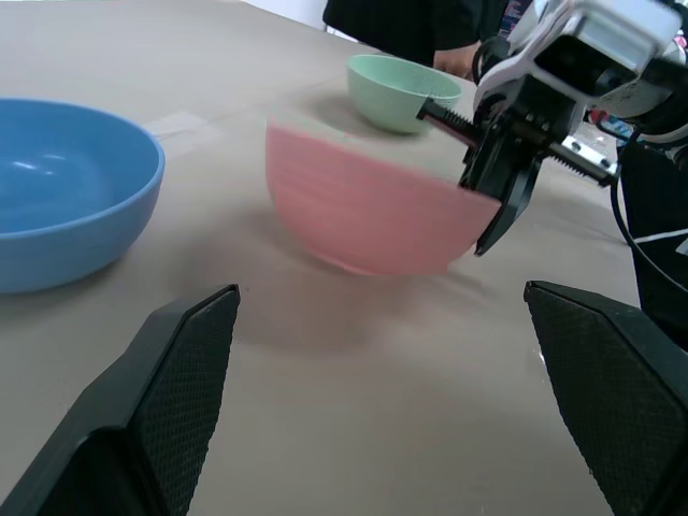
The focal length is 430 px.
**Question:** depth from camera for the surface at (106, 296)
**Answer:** 21.4 centimeters.

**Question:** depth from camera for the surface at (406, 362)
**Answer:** 22.3 centimeters.

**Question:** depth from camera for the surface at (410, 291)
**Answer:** 26.8 centimeters.

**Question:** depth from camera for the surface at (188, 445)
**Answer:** 7.1 centimeters.

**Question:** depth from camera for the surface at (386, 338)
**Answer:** 23.3 centimeters.

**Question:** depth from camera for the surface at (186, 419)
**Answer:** 7.0 centimeters.

